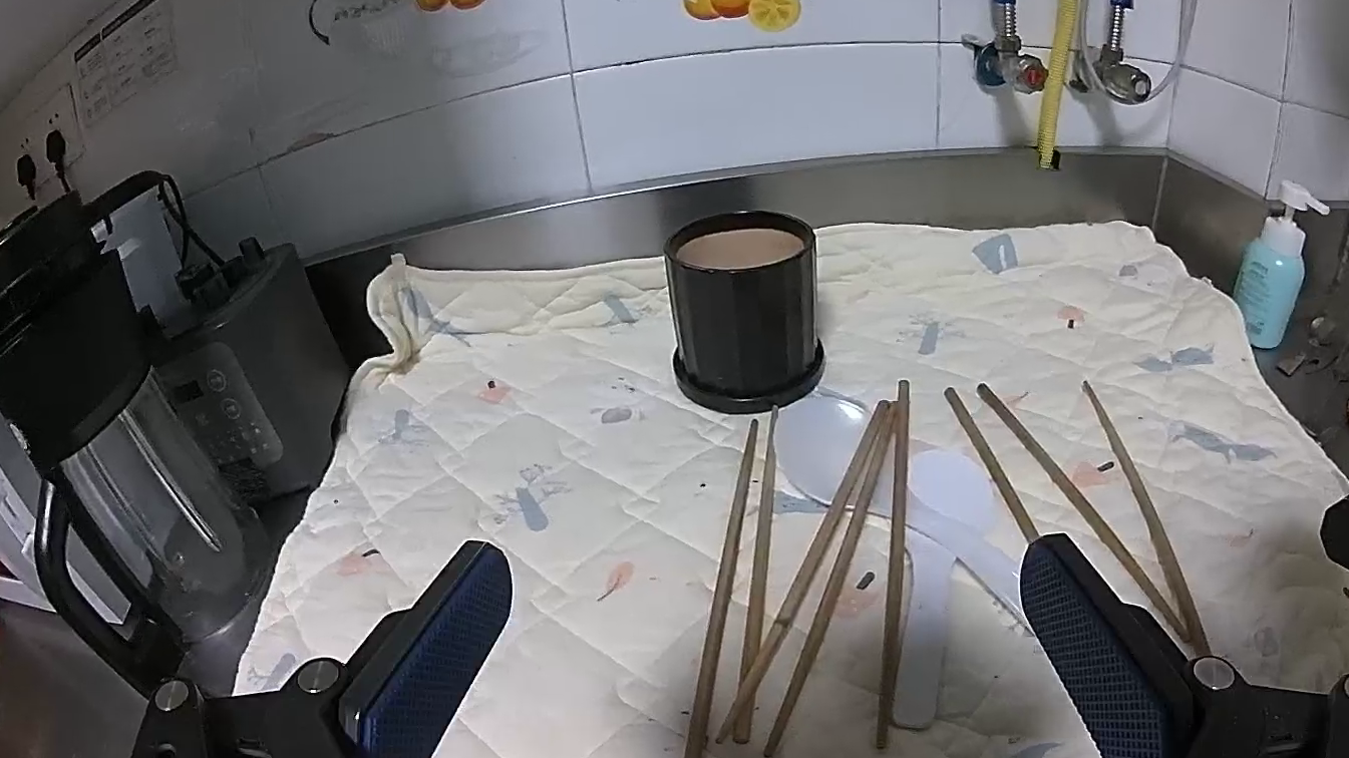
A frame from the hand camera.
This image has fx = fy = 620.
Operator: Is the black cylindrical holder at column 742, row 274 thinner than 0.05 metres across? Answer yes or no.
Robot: no
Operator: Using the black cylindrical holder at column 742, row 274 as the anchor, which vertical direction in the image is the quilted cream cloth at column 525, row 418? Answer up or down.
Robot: down
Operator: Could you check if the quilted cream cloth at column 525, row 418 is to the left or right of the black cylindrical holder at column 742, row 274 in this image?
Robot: left
